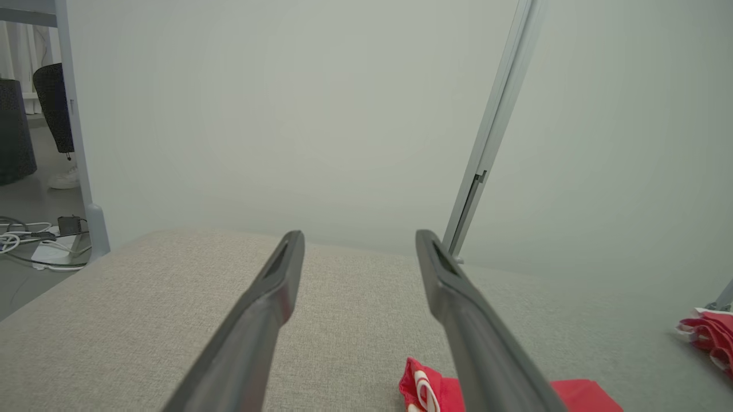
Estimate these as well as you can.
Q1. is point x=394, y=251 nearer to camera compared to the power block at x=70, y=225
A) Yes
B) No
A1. A) Yes

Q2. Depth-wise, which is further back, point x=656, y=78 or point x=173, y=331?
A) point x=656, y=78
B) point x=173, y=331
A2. A) point x=656, y=78

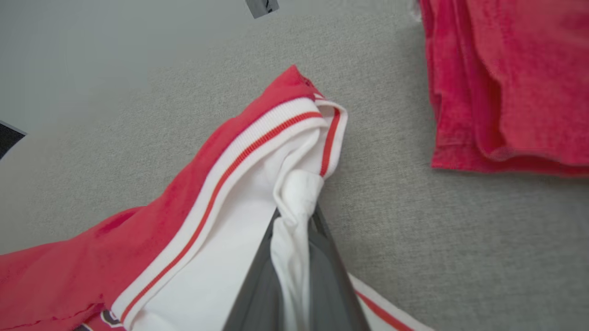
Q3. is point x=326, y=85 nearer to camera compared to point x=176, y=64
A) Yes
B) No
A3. A) Yes

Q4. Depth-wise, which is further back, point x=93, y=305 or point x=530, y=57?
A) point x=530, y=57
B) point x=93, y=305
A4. B) point x=93, y=305

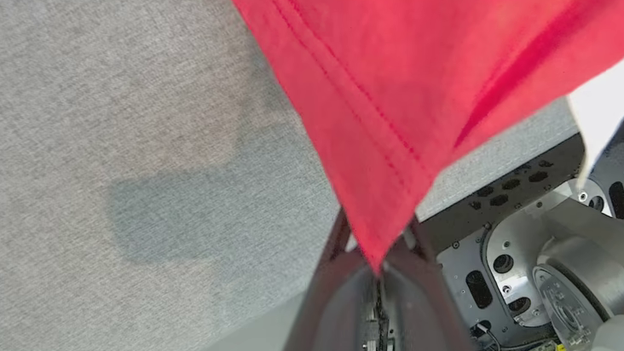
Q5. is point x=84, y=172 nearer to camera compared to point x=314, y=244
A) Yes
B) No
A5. A) Yes

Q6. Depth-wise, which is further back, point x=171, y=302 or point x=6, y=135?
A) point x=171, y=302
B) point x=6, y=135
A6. A) point x=171, y=302

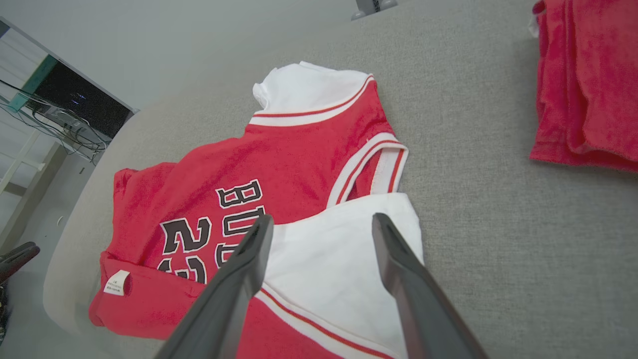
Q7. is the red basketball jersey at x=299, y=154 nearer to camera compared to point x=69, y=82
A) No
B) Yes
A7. B) Yes

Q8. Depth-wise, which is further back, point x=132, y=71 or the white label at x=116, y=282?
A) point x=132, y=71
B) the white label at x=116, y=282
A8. A) point x=132, y=71

